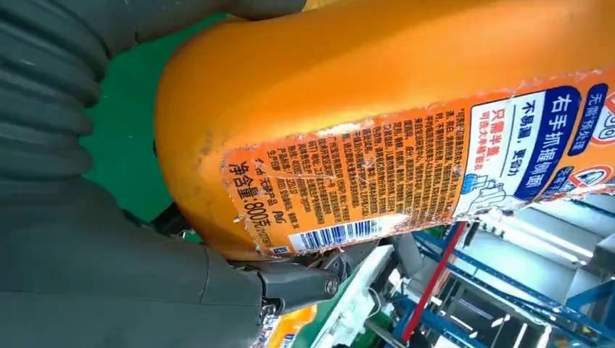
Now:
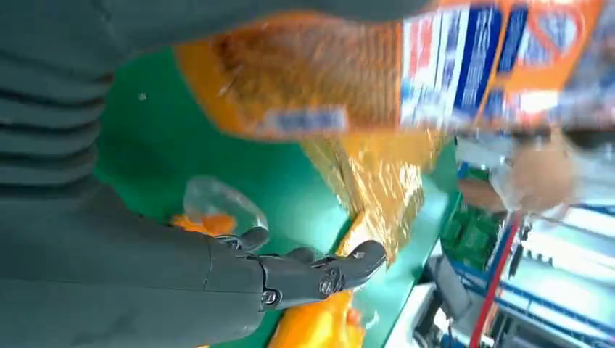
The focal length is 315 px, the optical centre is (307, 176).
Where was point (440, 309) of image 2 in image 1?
[395, 269]
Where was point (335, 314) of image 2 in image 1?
hidden
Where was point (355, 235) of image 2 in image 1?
hidden
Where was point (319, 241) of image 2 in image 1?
hidden
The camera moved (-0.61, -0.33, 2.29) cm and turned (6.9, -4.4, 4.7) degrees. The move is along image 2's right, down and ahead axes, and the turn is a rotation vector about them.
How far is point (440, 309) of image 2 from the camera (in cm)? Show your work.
Match in image 1: (395, 269)
Lens distortion: small
Without the rotation = (395, 269) rotated by (-6.9, 4.4, -4.7) degrees = (436, 306)
Parallax in x = 436 - 440 = -4 px, too small to triangulate
Depth by eye ~ 100.6 cm
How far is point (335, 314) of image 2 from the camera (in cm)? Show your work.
Match in image 1: hidden, so can't triangulate
Depth by eye ~ 37.3 cm
